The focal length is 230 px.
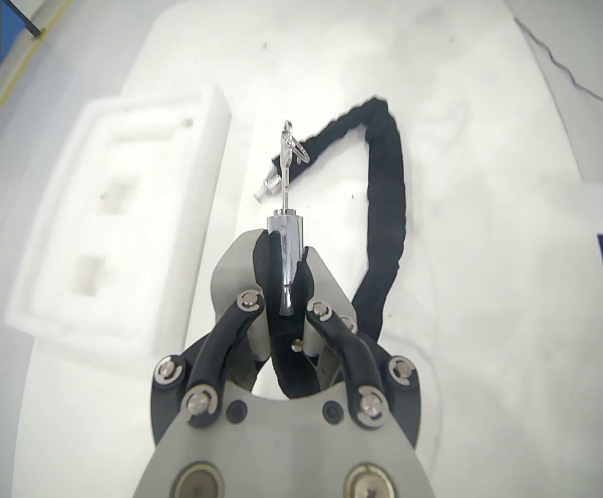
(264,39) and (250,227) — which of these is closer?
(250,227)

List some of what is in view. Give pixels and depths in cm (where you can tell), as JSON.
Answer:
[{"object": "black chain", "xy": [388, 189]}, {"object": "chrome lock cylinder", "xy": [285, 246], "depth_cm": 11.0}]

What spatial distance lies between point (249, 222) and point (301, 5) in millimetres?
379

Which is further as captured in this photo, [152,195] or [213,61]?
[213,61]

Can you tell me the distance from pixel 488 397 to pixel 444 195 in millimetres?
175

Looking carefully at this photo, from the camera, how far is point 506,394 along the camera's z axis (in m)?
0.160

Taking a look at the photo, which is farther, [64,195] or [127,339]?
[64,195]

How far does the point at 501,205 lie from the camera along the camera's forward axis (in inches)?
7.94

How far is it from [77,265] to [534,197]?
45.3 cm

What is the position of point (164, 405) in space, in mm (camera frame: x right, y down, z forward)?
(-35, 43, 61)

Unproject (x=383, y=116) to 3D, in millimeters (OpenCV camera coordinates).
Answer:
(99, -142, 229)

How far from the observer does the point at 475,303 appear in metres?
0.183

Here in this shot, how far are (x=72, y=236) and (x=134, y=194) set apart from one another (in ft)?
0.265

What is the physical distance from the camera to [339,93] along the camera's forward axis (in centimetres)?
26.9

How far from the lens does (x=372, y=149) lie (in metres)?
0.233

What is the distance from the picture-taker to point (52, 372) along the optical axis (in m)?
0.224

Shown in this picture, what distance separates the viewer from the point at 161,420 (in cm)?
5.8

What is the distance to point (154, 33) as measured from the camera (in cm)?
38.0
